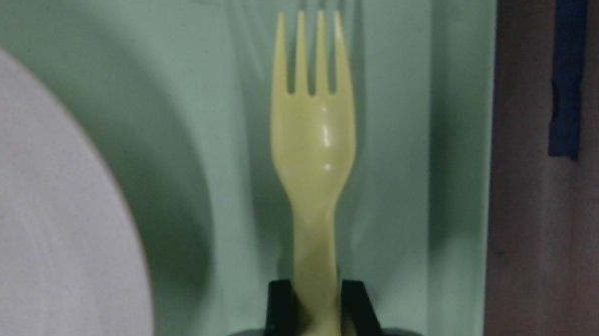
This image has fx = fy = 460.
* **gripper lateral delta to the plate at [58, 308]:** Left 0.09 metres.
